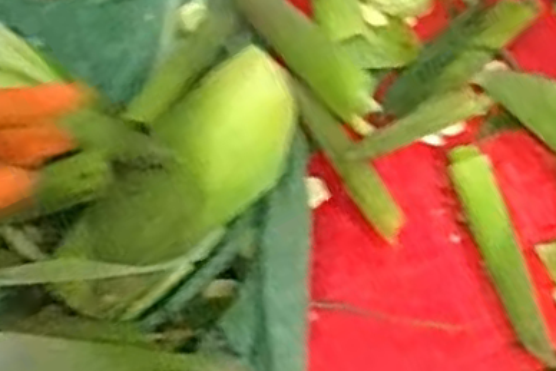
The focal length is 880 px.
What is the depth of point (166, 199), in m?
0.55
